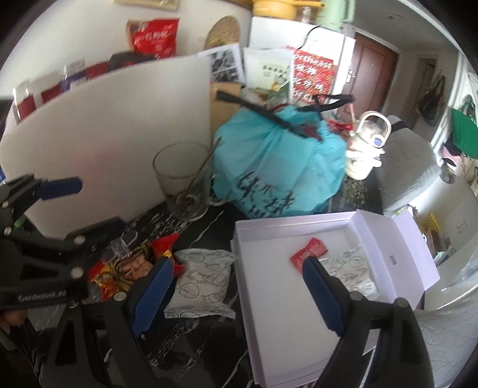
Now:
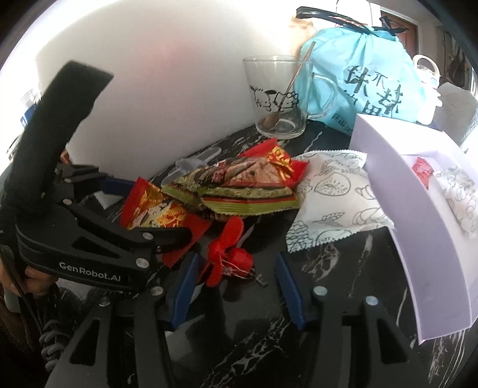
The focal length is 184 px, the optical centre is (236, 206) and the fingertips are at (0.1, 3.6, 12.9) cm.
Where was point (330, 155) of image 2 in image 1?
[200, 260]
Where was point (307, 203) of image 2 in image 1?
[174, 297]
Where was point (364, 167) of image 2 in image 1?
[231, 265]
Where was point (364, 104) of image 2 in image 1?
[251, 207]
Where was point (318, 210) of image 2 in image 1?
[178, 303]
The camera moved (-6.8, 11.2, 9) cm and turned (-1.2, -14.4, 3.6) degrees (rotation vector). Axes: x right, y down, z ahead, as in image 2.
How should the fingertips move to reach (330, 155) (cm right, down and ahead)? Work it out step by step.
Match in image 1: (200, 260)
Lens distortion: too large to triangulate
Depth by eye ≈ 14.7 cm
Right of the camera ≈ 8.5 cm
Down from the camera ≈ -4.7 cm
Offset = (right, down, depth) − fingertips = (8.5, -4.7, 14.7) − (0.1, 3.6, 12.9) = (8.4, -8.3, 1.8) cm
Would closing now pinch that exact spot? no
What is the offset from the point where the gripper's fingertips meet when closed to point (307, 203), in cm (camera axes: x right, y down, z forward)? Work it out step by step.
Match in image 1: (174, 297)
Lens distortion: too large to triangulate
Depth by eye ≈ 12.2 cm
Right of the camera ≈ 5.0 cm
Down from the camera ≈ -0.3 cm
Offset = (right, down, depth) − fingertips = (5.0, -0.3, 12.2) − (0.1, 3.6, 12.9) = (4.9, -3.9, -0.7) cm
Would closing now pinch that exact spot? no
